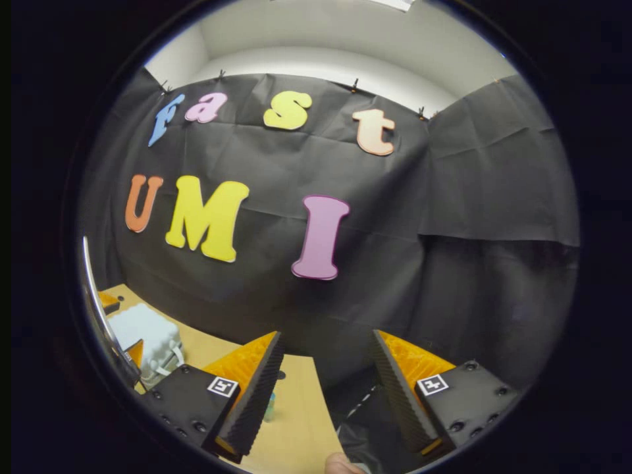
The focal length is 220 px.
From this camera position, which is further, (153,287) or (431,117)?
(431,117)

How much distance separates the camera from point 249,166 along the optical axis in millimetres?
766

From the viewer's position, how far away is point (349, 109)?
83.4cm

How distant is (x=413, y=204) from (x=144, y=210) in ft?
3.870

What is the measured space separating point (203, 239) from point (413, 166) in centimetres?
94.6

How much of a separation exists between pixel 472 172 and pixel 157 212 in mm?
1270

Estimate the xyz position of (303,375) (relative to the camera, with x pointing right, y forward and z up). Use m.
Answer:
(-0.050, 0.634, -0.568)

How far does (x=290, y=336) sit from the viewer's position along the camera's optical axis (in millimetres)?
746

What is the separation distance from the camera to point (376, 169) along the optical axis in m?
0.805

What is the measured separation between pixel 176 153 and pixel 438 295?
1309mm

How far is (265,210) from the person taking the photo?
0.756 meters

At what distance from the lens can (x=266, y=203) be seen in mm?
758

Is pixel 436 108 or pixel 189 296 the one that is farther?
pixel 436 108

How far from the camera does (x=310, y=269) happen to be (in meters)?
0.747

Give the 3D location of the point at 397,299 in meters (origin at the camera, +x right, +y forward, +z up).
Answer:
(0.337, 0.813, -0.285)

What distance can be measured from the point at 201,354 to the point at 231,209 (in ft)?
2.053

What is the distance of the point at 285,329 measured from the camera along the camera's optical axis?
74.5cm

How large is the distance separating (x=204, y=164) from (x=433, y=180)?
0.980 m

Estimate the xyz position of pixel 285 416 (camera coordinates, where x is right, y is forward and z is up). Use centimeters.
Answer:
(-9.4, 38.8, -55.7)

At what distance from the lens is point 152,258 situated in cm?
70.1
